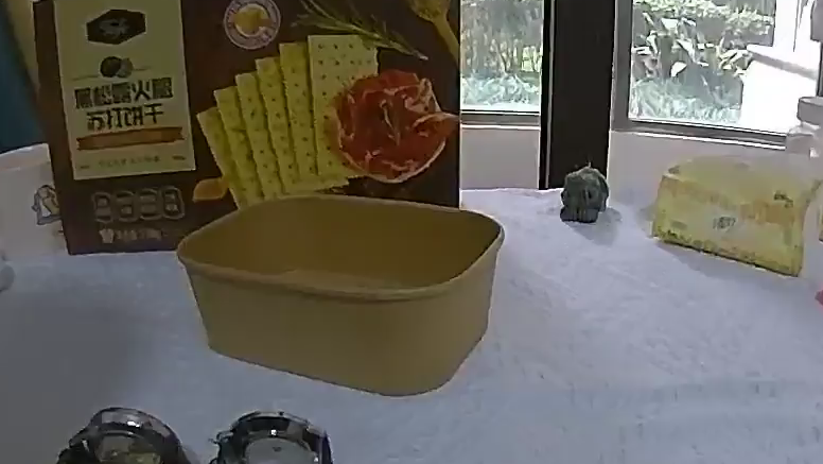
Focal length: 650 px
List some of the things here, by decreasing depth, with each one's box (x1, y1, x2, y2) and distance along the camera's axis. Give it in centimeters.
- small green figurine: [560, 165, 609, 224], 51.2 cm
- yellow tissue pack: [652, 150, 822, 276], 42.3 cm
- brown paper bowl: [177, 194, 503, 395], 27.6 cm

